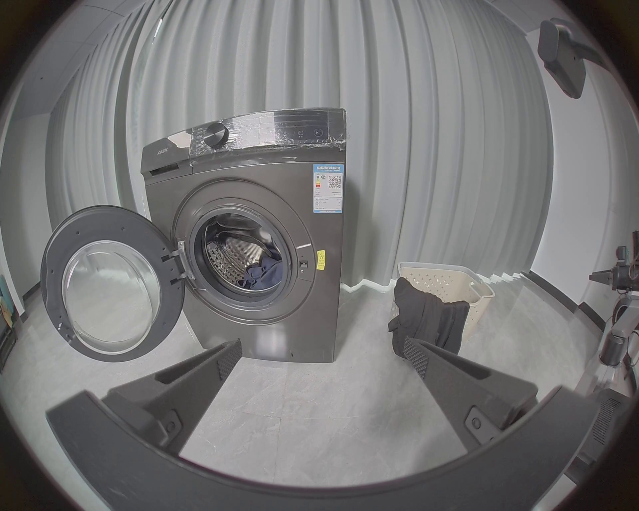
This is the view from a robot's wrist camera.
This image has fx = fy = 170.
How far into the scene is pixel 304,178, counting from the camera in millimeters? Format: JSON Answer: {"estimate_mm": 367}
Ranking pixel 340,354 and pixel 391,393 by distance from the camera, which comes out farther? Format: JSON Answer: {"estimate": "pixel 340,354"}
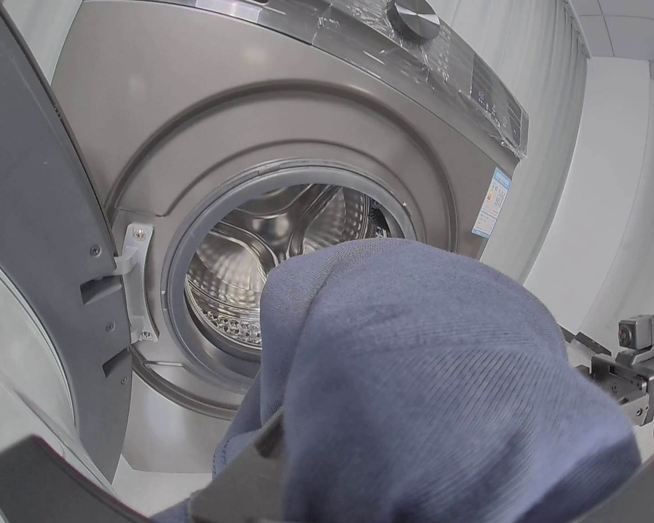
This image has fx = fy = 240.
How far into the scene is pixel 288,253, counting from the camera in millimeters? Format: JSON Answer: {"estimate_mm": 560}
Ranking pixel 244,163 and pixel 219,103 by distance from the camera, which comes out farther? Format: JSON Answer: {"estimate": "pixel 244,163"}
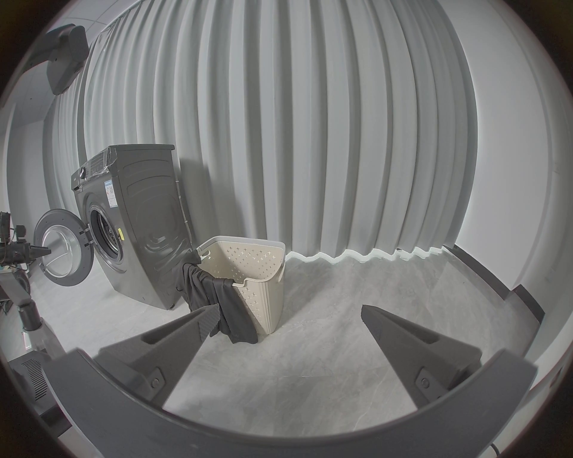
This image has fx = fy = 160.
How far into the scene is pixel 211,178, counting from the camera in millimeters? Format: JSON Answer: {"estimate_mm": 896}
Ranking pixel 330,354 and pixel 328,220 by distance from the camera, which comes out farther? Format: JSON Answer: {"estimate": "pixel 328,220"}
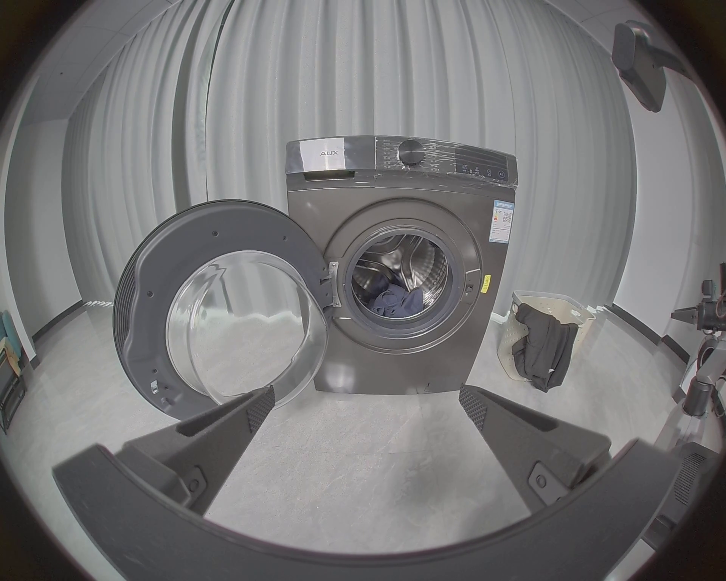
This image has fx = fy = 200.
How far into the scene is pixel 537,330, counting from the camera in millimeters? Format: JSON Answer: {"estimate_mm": 563}
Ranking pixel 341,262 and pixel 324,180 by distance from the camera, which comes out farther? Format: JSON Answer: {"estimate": "pixel 341,262"}
